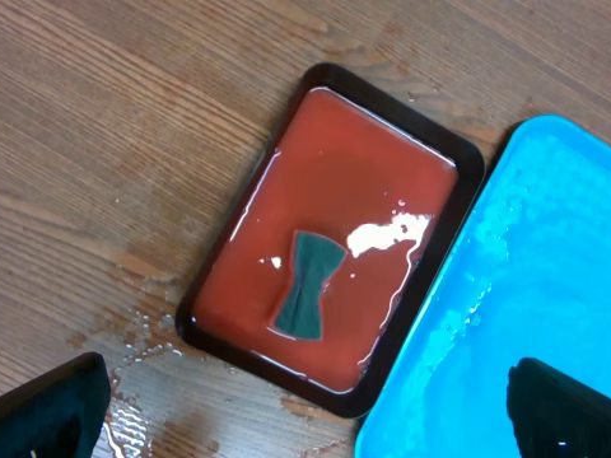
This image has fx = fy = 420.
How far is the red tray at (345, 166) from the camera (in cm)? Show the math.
True size ≈ 29.3 cm
Edge pixels: (264, 378), (402, 103)
Size in the image = √((402 − 264)² + (378 − 103)²) = 308 px
Distance = focal length × true size / size in the image = 420 × 29.3 / 308 = 40.0 cm
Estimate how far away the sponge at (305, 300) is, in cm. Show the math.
True size ≈ 9.8 cm
Edge pixels: (296, 338), (322, 236)
Size in the image = √((322 − 296)² + (338 − 236)²) = 105 px
Distance = focal length × true size / size in the image = 420 × 9.8 / 105 = 39.2 cm
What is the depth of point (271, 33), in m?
0.396
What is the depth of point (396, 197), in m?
0.402
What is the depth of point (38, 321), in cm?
35.7
